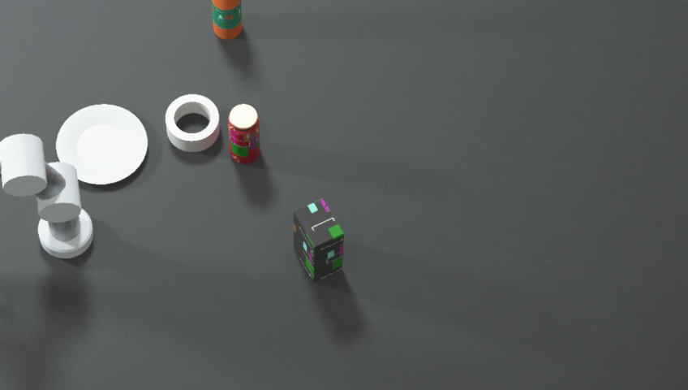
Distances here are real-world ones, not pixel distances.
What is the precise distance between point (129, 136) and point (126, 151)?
0.109 ft

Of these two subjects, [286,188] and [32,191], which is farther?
[286,188]

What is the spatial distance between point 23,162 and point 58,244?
1.052ft

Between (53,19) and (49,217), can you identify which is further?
(53,19)

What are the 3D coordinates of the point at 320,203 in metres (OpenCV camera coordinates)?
(-0.047, 0.017, 4.249)

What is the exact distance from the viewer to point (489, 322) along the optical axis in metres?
4.317

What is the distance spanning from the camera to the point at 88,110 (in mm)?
4501

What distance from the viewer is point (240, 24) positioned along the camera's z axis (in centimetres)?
459.1

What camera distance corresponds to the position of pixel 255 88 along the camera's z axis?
14.933 ft

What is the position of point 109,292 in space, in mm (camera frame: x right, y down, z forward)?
(-467, 195, 4329)

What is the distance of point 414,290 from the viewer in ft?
14.258

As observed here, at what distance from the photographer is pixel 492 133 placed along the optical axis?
177.74 inches

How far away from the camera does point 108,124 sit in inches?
177.17

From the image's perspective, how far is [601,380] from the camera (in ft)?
13.992

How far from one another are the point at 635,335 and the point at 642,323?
3.0 cm

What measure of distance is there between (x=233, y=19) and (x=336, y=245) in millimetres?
590

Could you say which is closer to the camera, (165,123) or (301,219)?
(301,219)
